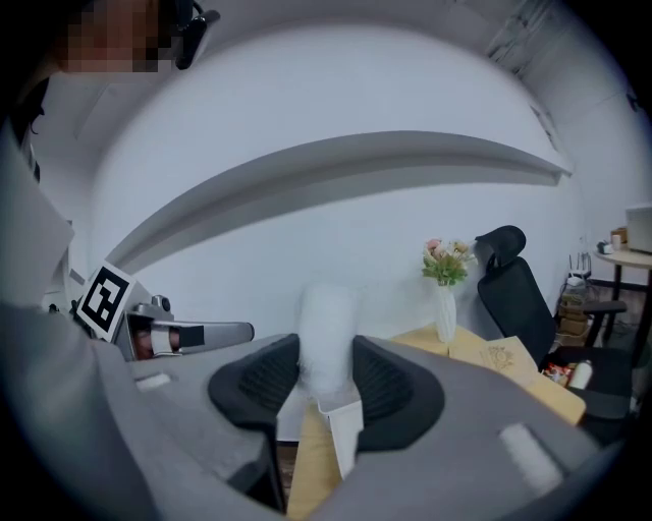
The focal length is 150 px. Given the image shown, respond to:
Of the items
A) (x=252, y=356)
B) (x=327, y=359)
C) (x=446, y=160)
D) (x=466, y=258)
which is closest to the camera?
(x=252, y=356)

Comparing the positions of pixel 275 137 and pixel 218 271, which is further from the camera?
pixel 218 271

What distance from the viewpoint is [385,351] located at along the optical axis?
0.269ft

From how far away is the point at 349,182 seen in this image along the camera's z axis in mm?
594

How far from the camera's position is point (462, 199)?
585 millimetres

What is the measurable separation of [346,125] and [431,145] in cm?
40.4

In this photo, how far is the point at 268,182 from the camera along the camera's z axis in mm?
595

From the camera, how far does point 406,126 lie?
16.20 inches

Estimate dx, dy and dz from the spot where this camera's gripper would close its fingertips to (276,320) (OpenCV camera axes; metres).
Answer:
(-0.200, 0.194, 0.495)

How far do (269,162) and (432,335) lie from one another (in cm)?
90.3

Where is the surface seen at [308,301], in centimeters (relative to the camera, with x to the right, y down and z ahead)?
(-1.3, 3.0, 11.1)

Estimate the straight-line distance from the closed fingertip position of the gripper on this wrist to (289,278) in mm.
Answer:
512

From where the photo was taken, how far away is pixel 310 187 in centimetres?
59.6

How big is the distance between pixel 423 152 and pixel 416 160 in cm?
5.5

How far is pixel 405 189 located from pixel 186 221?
1.05m

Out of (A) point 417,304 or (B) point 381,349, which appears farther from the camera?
(A) point 417,304

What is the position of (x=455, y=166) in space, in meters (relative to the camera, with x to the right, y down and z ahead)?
(0.672, -0.491, 0.584)

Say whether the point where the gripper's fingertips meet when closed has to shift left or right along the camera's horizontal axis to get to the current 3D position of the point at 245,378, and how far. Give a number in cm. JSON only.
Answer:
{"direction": "left", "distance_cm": 3.0}

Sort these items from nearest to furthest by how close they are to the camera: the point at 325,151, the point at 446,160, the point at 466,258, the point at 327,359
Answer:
the point at 327,359 < the point at 466,258 < the point at 325,151 < the point at 446,160

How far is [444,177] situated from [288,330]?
3.307 feet

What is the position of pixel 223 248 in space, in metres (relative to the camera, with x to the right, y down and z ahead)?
(-0.450, -0.053, 0.603)

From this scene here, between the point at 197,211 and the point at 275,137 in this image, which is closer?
the point at 275,137

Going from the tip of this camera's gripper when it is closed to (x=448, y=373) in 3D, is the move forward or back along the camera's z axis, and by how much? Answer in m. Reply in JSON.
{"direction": "back", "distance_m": 0.057}

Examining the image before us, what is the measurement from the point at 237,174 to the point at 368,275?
0.63 meters

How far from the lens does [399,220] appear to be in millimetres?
591

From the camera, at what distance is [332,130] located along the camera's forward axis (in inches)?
16.54

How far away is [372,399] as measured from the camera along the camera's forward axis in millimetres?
77
